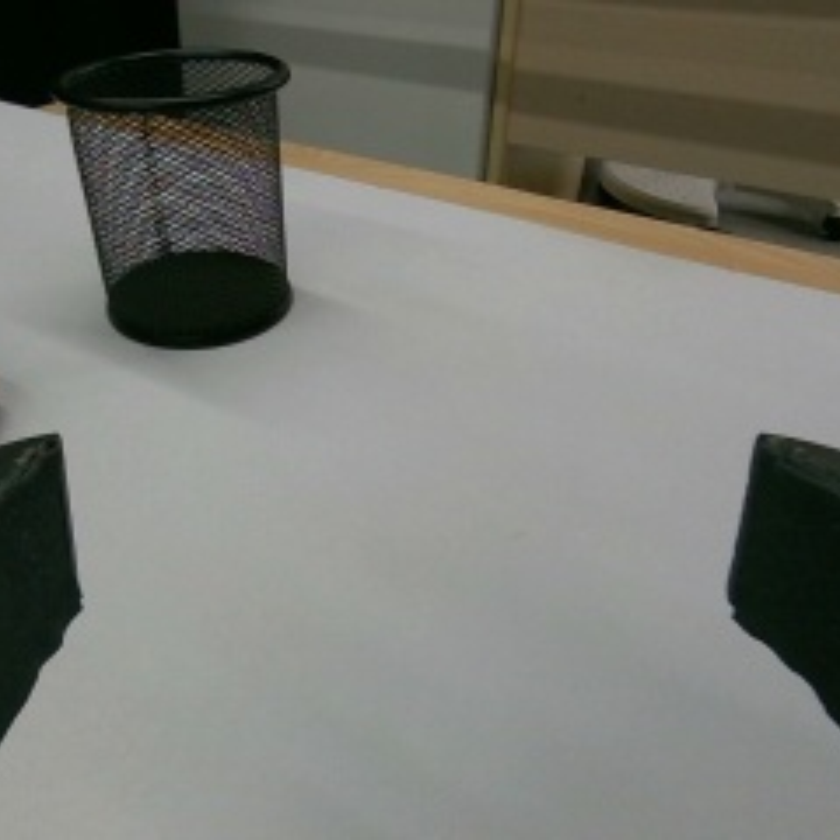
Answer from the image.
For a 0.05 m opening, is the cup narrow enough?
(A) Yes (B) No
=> (B) No
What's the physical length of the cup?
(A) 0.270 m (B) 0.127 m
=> (B) 0.127 m
